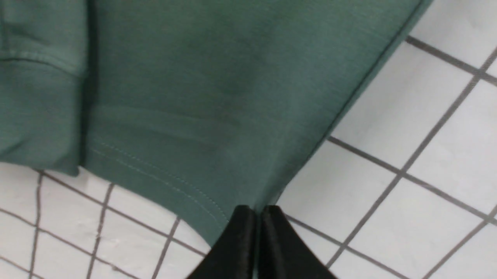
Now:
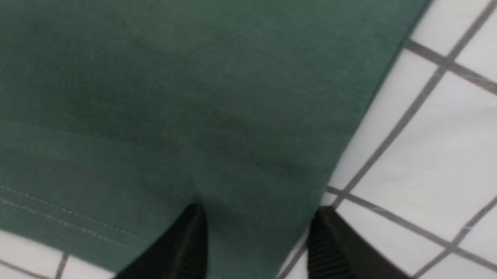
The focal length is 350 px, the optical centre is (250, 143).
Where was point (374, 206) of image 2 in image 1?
[425, 181]
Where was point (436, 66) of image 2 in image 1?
[473, 73]
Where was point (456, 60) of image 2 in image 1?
[488, 69]
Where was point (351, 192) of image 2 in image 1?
[406, 169]
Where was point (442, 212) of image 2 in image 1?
[480, 187]
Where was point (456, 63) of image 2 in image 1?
[488, 71]
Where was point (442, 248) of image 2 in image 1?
[480, 218]
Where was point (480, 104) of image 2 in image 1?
out of view
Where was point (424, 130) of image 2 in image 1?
[465, 120]
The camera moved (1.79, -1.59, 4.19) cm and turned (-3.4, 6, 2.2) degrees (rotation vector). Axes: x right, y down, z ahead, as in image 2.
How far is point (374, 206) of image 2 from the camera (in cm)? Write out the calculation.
Same point in image 1: (425, 181)
Lens distortion: small
With the camera's turn undone = (425, 181) rotated by (3.4, -6, -2.2) degrees = (382, 153)
Shift in y = 153 − 206 = -53 px
Pixels from centre = 153 − 143 = 10 px
Depth = (focal length × move down − pixels from centre × move ahead) / shift = (350 × (-1.59) − 10 × 4.19) / (-53) = (-556.5 − 41.9) / (-53) = -598.4 / (-53) = 11.3 cm
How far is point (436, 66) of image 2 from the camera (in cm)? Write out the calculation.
Same point in image 1: (473, 73)
Lens distortion: small
With the camera's turn undone = (473, 73) rotated by (3.4, -6, -2.2) degrees = (424, 48)
Shift in y = 48 − 66 = -18 px
Pixels from centre = 48 − 143 = -95 px
Depth = (focal length × move down − pixels from centre × move ahead) / shift = (350 × (-1.59) − (-95) × 4.19) / (-18) = (-556.5 − (-398.05)) / (-18) = -158.45 / (-18) = 8.8 cm
